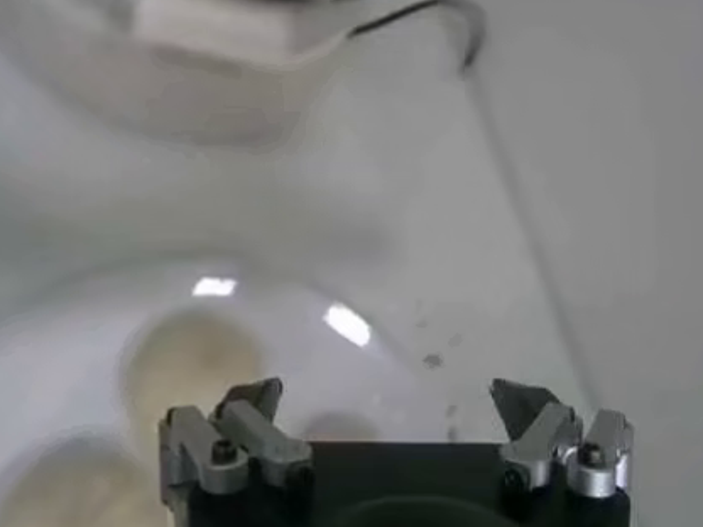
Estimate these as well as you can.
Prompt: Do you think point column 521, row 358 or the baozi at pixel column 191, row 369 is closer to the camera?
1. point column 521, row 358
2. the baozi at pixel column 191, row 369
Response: 2

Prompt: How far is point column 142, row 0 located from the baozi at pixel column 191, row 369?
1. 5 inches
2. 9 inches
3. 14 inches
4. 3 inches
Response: 2

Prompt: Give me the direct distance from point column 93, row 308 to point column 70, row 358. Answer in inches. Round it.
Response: 1 inch

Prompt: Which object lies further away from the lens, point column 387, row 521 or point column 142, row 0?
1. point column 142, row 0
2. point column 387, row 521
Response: 1

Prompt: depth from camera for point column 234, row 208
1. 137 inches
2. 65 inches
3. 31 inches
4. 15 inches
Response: 4

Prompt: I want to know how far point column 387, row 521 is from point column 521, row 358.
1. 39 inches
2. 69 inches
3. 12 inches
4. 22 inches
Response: 3

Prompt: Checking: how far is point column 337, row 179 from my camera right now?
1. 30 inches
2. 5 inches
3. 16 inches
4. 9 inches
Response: 3

